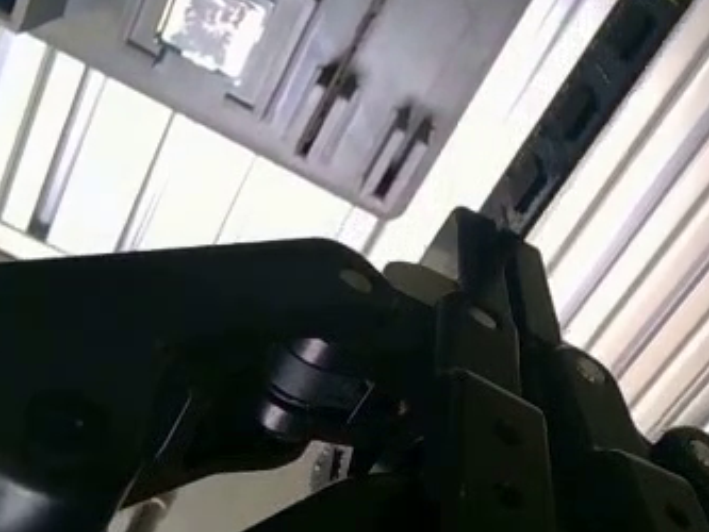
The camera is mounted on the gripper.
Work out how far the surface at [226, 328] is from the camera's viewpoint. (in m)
0.094 m.
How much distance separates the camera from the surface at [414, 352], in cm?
11.2 cm.
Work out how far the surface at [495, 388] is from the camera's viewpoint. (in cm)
9.7 cm.
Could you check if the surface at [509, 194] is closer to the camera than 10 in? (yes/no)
Yes.
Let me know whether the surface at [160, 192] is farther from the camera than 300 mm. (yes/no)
Yes.
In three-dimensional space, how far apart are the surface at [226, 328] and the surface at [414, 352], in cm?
2.9 cm.
